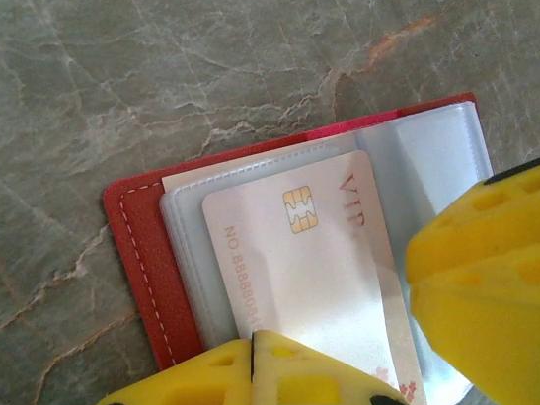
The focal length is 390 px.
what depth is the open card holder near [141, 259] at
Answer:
~8.8 centimetres
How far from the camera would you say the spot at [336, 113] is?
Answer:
~13.4 centimetres
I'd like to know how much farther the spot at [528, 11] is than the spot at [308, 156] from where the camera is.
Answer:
~13.1 centimetres
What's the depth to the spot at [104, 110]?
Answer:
~9.0 centimetres
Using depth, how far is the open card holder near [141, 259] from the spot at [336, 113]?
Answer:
~8.2 centimetres
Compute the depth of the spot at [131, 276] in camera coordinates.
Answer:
~8.7 centimetres
